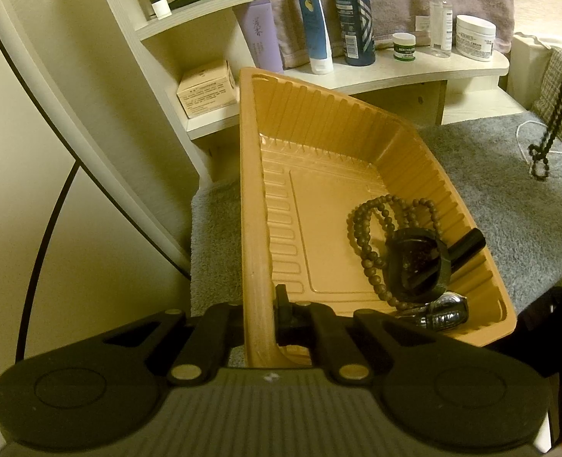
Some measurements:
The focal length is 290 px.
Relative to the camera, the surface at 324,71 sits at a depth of 30.4 cm.
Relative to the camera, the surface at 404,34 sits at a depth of 28.4 cm.
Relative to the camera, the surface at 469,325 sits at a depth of 18.5 cm.
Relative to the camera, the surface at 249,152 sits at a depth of 16.8 cm.
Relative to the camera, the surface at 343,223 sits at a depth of 25.0 cm.
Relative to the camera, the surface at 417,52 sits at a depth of 31.0 cm.
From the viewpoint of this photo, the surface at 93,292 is 31.1 cm away.
